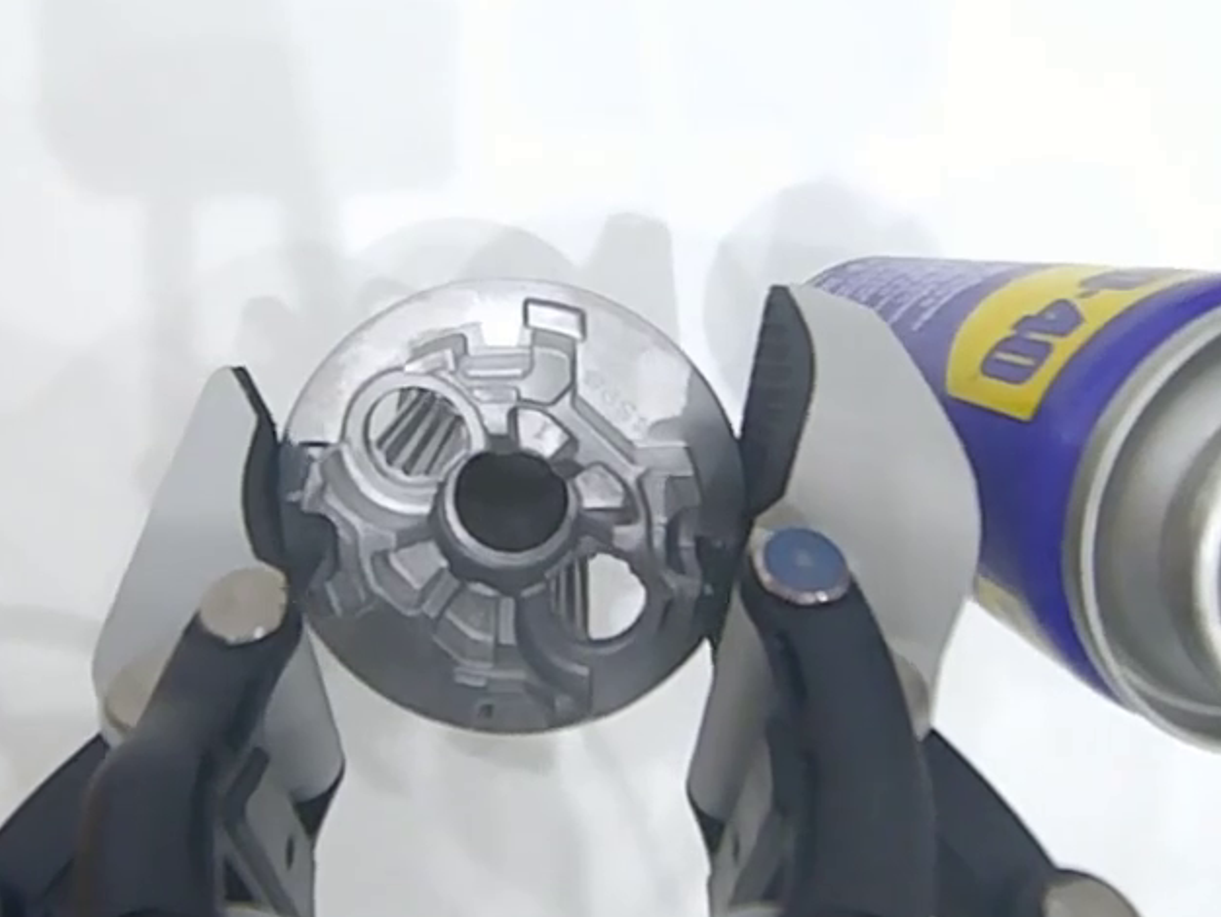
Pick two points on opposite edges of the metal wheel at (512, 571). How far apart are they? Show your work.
Physical span ≈ 5.1 cm
Edge pixels: (512, 281), (512, 730)
Span in the image = 730 - 281 = 449 px
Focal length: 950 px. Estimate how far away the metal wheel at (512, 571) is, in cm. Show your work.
Distance from the camera = focal length × physical span / span in the image = 950 × 5.1 / 449 = 10.8 cm
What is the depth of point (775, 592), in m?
0.080
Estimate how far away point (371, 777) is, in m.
0.181
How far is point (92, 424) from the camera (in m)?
0.170
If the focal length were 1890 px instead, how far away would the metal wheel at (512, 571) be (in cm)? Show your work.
Distance from the camera = focal length × physical span / span in the image = 1890 × 5.1 / 449 = 21.5 cm
